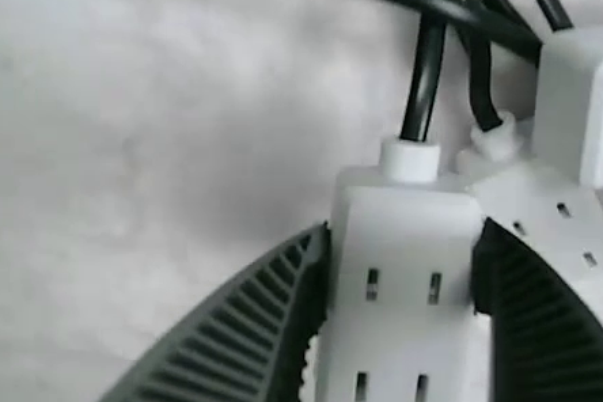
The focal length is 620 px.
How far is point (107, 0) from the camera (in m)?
0.126
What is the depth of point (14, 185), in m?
0.156
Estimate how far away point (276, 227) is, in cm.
16.8
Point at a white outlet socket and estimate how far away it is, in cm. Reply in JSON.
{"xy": [397, 302], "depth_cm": 12.1}
